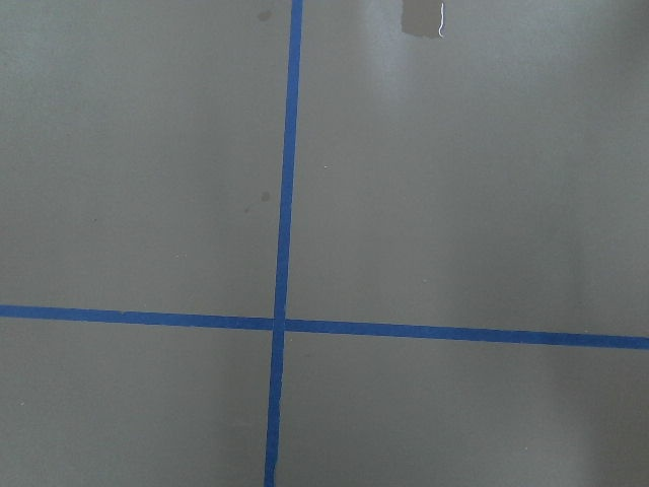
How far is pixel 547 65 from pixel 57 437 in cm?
52.3

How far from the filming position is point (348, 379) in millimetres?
388

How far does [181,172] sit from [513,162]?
286 millimetres

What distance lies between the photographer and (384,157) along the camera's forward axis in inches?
15.94

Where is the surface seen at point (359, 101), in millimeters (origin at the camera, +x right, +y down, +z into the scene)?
(30, -125, 410)

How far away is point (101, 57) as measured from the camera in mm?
421

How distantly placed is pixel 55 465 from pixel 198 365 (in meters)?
0.143

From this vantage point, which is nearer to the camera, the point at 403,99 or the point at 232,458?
the point at 232,458

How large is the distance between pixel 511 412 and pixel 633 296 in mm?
138

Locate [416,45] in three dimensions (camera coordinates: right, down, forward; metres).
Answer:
(0.081, -0.176, 0.414)

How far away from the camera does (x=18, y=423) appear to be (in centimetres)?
39.2

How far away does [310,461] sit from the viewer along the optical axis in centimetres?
38.2

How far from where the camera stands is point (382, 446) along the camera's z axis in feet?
1.252

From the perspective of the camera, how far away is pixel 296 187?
405 mm

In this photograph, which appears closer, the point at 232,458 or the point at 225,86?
the point at 232,458

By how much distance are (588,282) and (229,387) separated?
0.309 m

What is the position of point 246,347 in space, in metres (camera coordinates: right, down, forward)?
(-0.065, 0.085, 0.393)

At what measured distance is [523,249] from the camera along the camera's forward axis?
393 mm

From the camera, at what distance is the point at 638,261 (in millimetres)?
389

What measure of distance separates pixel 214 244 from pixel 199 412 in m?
0.140

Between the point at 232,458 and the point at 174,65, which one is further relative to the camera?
the point at 174,65
